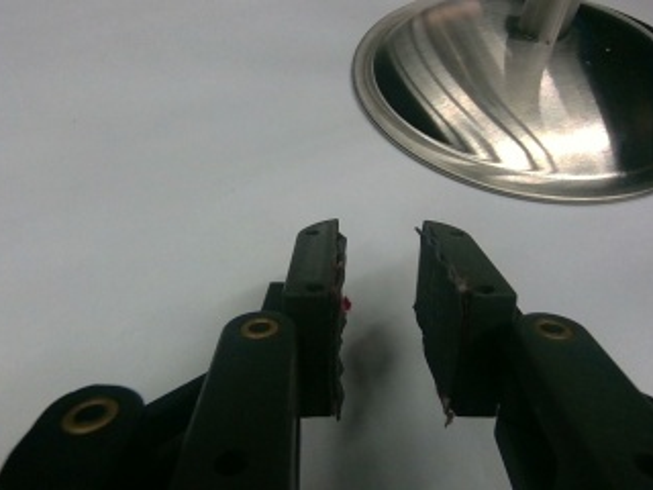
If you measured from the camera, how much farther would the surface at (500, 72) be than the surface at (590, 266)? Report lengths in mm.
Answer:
Around 47mm.
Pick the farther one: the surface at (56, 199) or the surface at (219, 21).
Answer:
The surface at (219, 21).
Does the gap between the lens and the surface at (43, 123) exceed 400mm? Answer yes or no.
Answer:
No.
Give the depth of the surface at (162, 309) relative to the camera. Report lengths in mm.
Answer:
Around 126mm.
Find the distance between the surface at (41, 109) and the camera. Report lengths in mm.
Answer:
Around 184mm.
